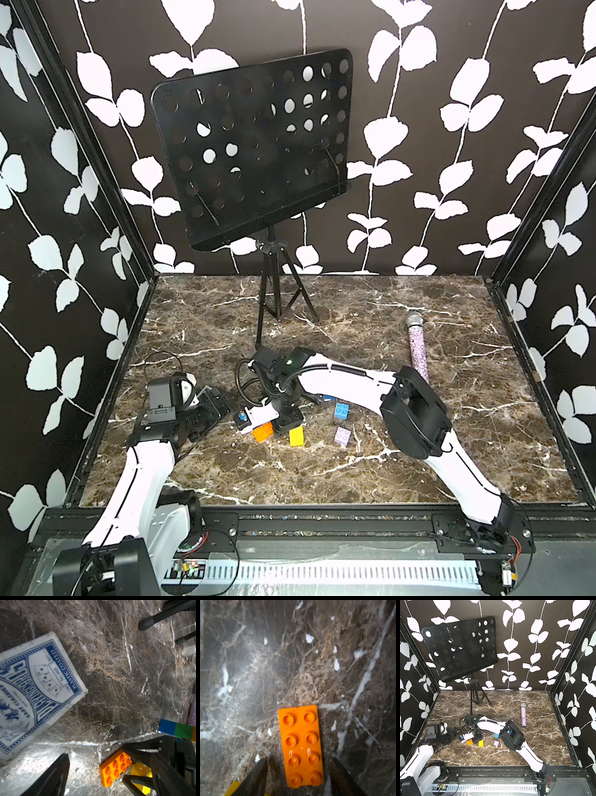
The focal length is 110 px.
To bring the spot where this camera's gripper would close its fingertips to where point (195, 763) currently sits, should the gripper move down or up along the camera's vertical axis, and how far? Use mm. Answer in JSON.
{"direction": "down", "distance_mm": 24}

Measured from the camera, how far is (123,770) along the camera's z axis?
0.19 meters

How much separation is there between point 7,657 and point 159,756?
0.13m

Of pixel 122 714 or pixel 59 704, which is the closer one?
pixel 59 704

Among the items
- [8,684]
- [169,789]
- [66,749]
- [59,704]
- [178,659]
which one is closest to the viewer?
[169,789]

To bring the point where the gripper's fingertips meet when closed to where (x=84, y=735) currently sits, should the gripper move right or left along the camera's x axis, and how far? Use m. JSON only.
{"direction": "left", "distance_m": 0.027}

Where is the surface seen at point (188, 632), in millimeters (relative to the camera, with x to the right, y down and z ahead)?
(349, -237, 384)

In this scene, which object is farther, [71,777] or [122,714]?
[122,714]

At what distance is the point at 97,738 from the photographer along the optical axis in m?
0.17

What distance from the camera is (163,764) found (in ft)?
0.24

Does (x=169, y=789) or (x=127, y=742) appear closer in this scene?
(x=169, y=789)

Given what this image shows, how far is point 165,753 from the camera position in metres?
0.14

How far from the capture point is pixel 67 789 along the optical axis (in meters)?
0.15

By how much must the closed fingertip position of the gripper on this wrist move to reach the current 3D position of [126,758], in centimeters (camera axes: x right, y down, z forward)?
(4.3, 5.4, 10.0)

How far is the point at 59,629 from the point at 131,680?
13.7 cm

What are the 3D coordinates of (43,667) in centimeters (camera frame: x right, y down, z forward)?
(-4.7, -2.5, 10.2)

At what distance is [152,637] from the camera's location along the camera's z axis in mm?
235

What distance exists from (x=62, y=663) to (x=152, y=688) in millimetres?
221

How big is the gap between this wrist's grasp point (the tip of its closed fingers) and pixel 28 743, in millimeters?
70

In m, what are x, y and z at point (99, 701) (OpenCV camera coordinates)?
(0.002, 0.005, 0.164)

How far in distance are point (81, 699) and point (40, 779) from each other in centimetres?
9.0

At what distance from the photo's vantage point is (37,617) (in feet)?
0.37

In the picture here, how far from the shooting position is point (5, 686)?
8.9cm

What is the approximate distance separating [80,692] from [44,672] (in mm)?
40

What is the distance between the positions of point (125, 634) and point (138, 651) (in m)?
0.04

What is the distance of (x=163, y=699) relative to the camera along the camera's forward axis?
292mm

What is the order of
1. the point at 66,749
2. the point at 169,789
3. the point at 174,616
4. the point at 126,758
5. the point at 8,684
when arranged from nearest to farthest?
the point at 169,789 < the point at 8,684 < the point at 66,749 < the point at 126,758 < the point at 174,616
